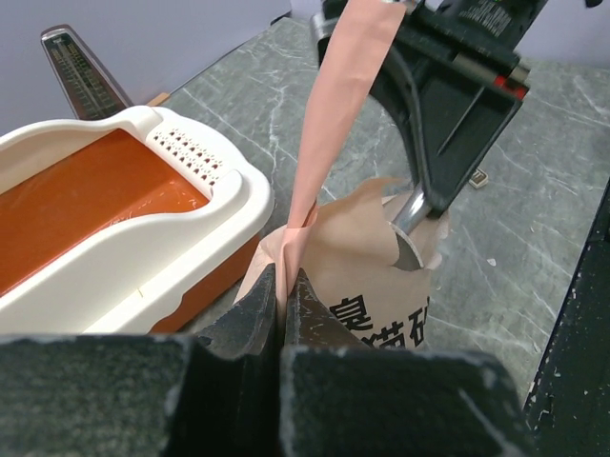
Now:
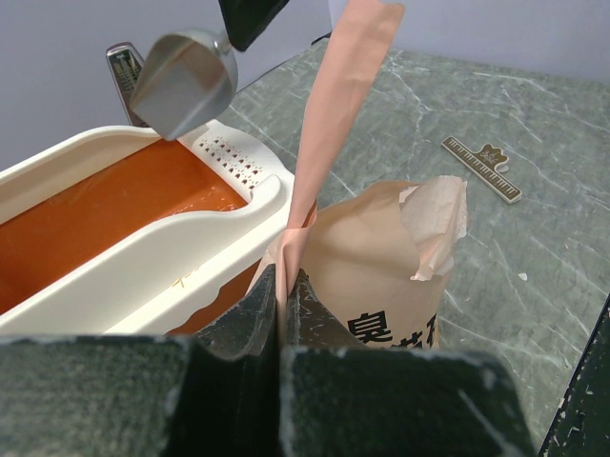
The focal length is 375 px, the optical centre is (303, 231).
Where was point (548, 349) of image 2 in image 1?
[518, 334]
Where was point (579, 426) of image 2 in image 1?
[548, 408]
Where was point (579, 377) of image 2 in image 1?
[547, 360]
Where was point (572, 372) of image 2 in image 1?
[541, 356]
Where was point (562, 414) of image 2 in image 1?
[533, 398]
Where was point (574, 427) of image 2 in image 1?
[544, 410]
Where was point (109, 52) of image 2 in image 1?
[44, 36]
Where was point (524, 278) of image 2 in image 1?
[493, 263]
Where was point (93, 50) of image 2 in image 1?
[26, 33]
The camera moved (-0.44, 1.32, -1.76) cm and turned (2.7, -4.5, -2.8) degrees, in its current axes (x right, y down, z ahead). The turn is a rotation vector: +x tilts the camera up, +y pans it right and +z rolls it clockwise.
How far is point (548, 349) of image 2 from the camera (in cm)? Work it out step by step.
Match in image 1: (518, 334)
Lens distortion: small
Without the rotation = (518, 334) rotated by (-2.7, 4.5, 2.8) degrees = (557, 371)
Parallax in y = 371 - 349 = 22 px
Pixels from centre = 371 - 231 = 140 px
Depth = (focal length · move down - pixels from centre · move ahead) / parallax = (375 · 1.32 - 140 · (-1.76)) / 22 = (495 - (-246.4)) / 22 = 741.4 / 22 = 33.7 cm
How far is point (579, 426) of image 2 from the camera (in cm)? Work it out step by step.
Match in image 1: (548, 408)
Lens distortion: small
Without the rotation = (548, 408) rotated by (-2.7, 4.5, 2.8) degrees = (589, 455)
Parallax in y = 455 - 426 = 29 px
Pixels from centre = 455 - 231 = 224 px
Depth = (focal length · move down - pixels from centre · move ahead) / parallax = (375 · 1.32 - 224 · (-1.76)) / 29 = (495 - (-394.24)) / 29 = 889.24 / 29 = 30.7 cm
